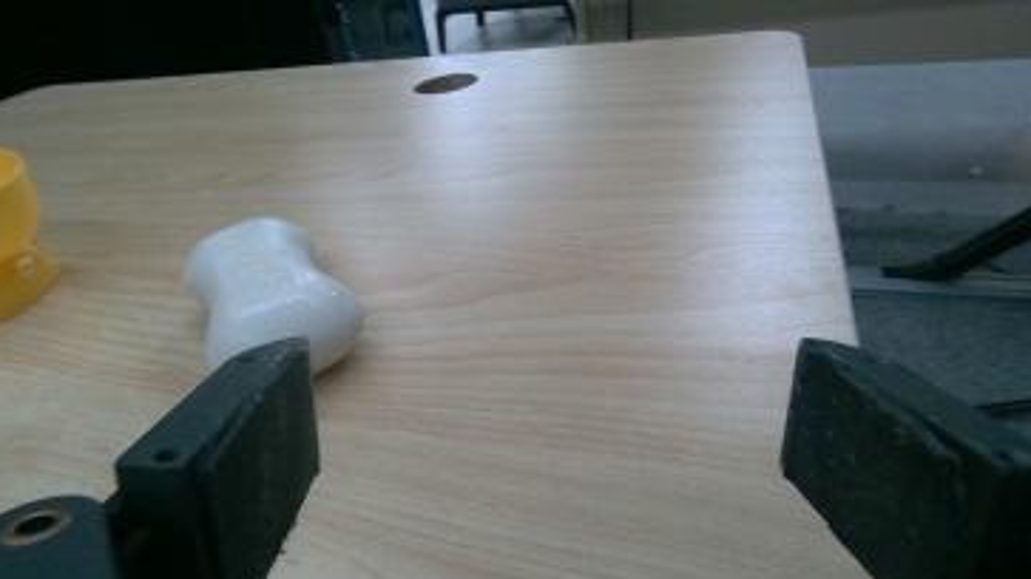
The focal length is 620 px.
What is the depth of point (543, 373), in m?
0.19
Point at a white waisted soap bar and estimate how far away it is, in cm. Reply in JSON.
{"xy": [274, 302], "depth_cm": 19.4}
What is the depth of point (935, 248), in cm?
132.5
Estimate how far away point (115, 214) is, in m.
0.36
